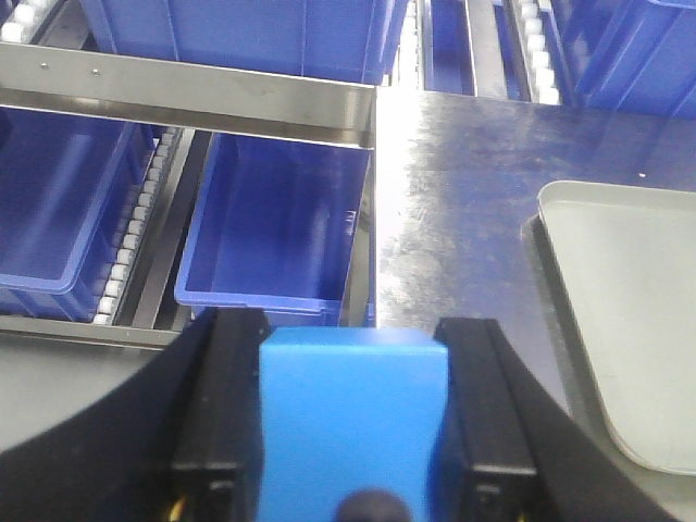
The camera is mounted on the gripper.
Operator: Can you tell me whether the blue block @ (x=355, y=424) or the shelf rail @ (x=184, y=92) is closer to the camera?
Robot: the blue block
Operator: Can you tell me whether point (x=454, y=280) or point (x=282, y=147) is closer to the camera?
Robot: point (x=454, y=280)
Operator: Can you tell me whether point (x=562, y=448) or point (x=620, y=323) is closer to the camera?
Robot: point (x=562, y=448)
Operator: Can you tell me whether point (x=386, y=259) or point (x=24, y=322) is closer to the camera?
Robot: point (x=386, y=259)
Operator: Depth estimate for point (x=413, y=266), please.
Robot: 0.414 meters
Operator: Estimate, in the real 3D scene, the distance from the shelf rail @ (x=184, y=92) to the blue block @ (x=355, y=424).
Robot: 0.590 meters
